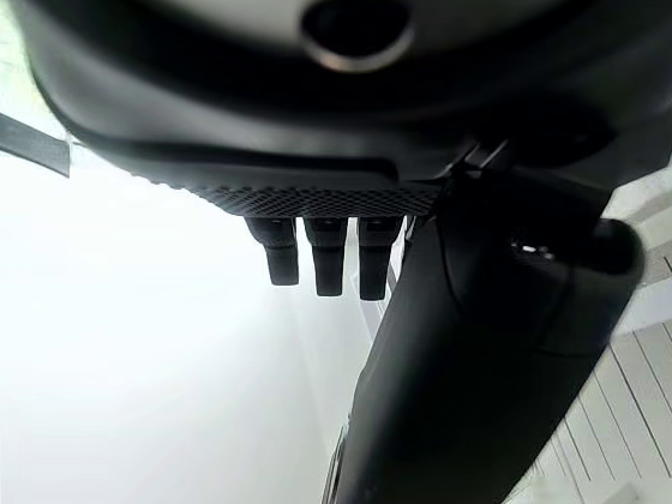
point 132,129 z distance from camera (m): 0.062
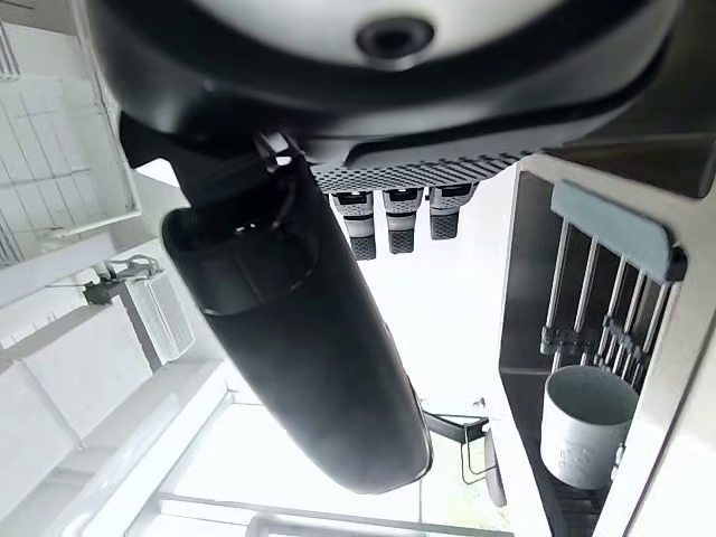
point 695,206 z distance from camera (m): 0.156
